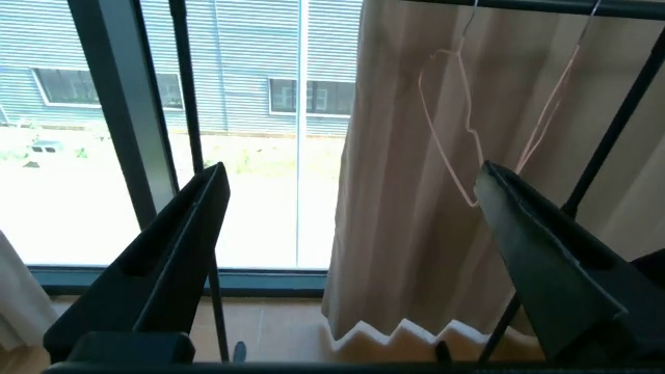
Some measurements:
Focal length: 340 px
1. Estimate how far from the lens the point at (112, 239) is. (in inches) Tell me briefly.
Along the camera's viewing axis, the point at (112, 239) is 55.3in out.
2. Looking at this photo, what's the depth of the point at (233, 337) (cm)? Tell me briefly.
From the lens, the point at (233, 337) is about 127.7cm away.
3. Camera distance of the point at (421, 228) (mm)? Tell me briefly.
Along the camera's viewing axis, the point at (421, 228) is 1016mm out.
